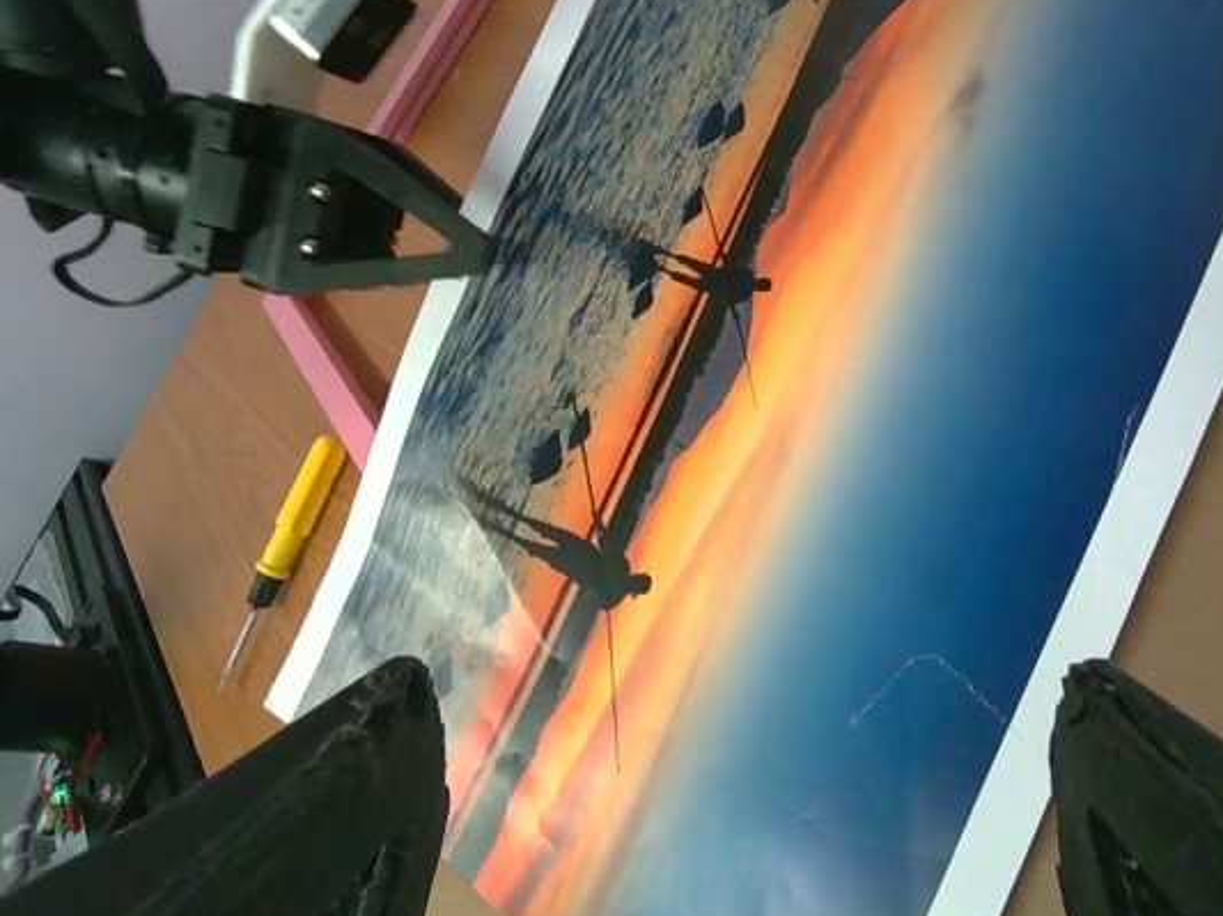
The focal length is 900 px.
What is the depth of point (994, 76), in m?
0.309
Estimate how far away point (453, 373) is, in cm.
37.5
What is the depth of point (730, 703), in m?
0.285
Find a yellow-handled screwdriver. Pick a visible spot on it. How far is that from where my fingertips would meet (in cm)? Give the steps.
Where the fingertips would meet: pixel (747, 694), depth ≈ 9.6 cm
Yellow-handled screwdriver: pixel (304, 506), depth ≈ 48.9 cm
Forward = object depth - fingertip depth = 48.9 - 9.6 = 39.3 cm
Right of the fingertips ≈ -23.7 cm
Down from the fingertips ≈ 3.2 cm
Distance = √(forward² + right² + down²) = √(39.3² + (-23.7)² + 3.2²) = 46.0 cm
